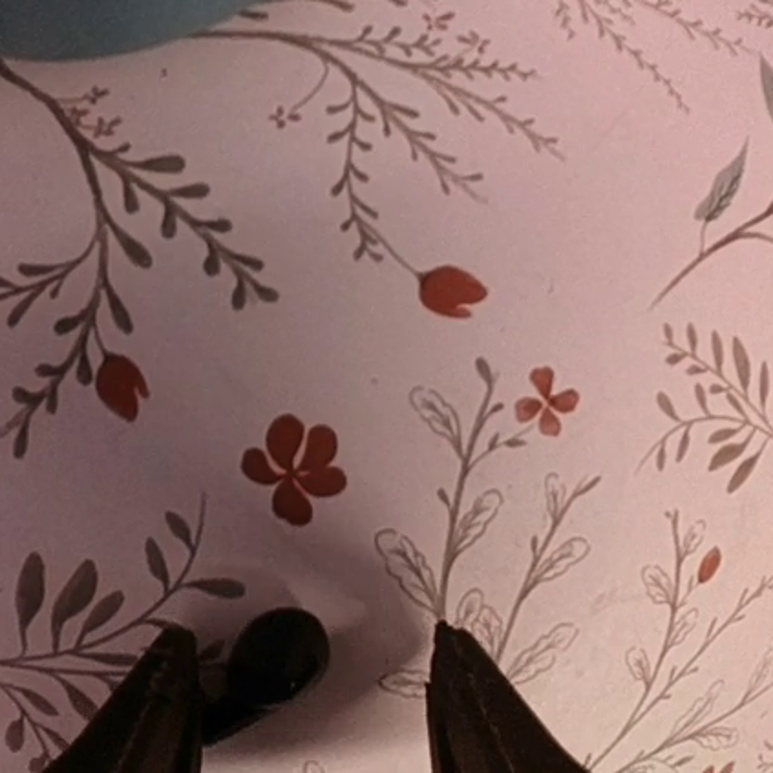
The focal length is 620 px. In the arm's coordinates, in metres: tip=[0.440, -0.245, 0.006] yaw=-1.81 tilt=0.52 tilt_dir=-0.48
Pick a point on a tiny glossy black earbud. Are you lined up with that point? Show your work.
Tiny glossy black earbud: pixel (269, 662)
Where the gripper would land: (313, 649)
Gap right in the picture: about -0.007 m
Gap up in the picture: about -0.003 m
Picture right, in the arm's axes = (cos(yaw), sin(yaw)) = (cos(-1.81), sin(-1.81)) = (-0.237, -0.972)
Picture up, in the arm's axes = (-sin(yaw), cos(yaw)) = (0.972, -0.237)
Move = gap right * picture right + gap up * picture up = -0.007 * (-0.237, -0.972) + (-0.003) * (0.972, -0.237) = (-0.001, 0.008) m
Goal = tip + move = (0.440, -0.245) + (-0.001, 0.008) = (0.439, -0.237) m
Distance to move = sqrt((-0.001)^2 + 0.008^2) = 0.008 m
Lined up (within 0.02 m)? 0.008 < 0.02, so yes
